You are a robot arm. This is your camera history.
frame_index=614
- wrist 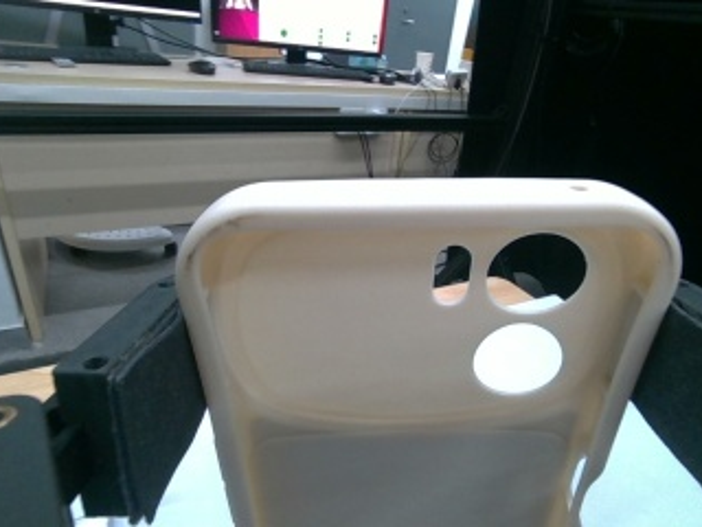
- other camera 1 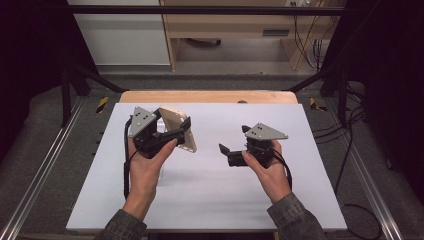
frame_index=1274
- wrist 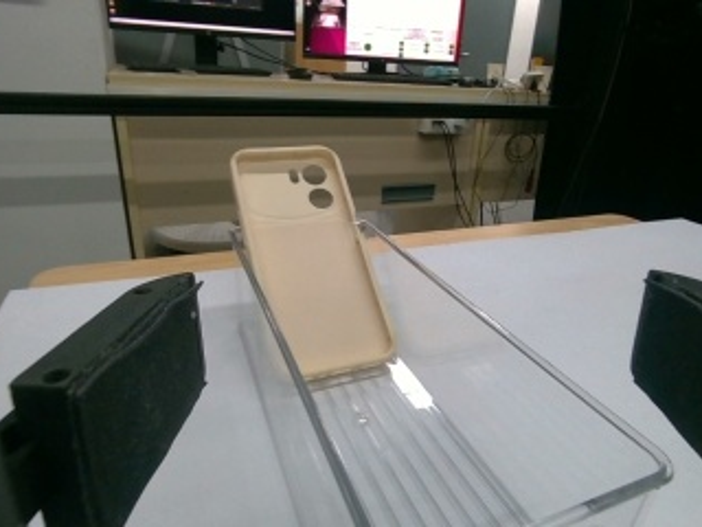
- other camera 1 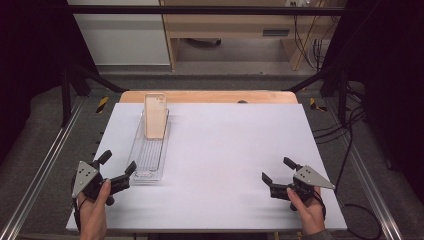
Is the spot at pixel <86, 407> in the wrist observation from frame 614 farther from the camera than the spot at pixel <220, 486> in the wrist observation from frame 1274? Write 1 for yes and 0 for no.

0

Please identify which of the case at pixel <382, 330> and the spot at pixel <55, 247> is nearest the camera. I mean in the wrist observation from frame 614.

the case at pixel <382, 330>

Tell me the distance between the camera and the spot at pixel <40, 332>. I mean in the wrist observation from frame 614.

1.415 meters

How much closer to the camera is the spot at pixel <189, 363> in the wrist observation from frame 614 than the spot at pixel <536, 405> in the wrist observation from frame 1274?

0.113 meters

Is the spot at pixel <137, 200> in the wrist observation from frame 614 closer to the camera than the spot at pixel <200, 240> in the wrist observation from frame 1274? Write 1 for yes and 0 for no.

1

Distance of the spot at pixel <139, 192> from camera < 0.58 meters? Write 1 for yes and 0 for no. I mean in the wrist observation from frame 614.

0

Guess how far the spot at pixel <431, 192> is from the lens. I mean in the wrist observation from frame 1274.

1.758 meters

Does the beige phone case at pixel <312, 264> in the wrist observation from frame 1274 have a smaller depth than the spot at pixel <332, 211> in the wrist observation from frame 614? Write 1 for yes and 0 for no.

0

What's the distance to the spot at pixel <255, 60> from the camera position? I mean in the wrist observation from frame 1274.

1.923 meters

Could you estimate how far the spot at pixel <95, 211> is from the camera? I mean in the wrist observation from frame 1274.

1.324 meters

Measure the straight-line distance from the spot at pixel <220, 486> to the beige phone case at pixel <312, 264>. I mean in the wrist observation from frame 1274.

0.148 meters

